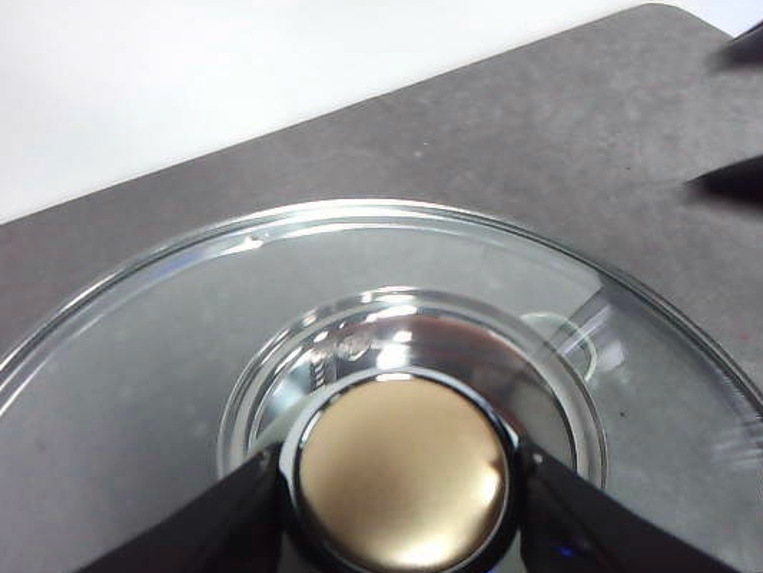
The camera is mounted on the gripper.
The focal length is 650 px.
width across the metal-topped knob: 3.4 centimetres
